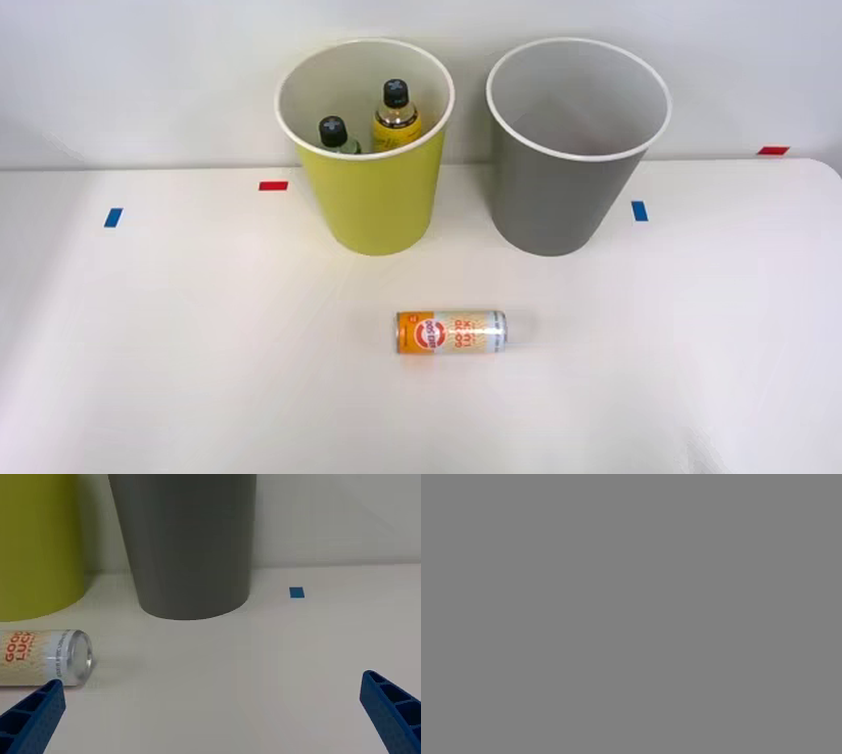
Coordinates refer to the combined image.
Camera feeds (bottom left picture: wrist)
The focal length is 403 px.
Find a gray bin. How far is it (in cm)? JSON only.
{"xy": [186, 519], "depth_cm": 45.3}
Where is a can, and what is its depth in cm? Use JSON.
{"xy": [29, 658], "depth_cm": 36.1}
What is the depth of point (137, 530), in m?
0.474
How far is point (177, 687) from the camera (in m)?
0.376
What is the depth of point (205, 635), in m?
0.466
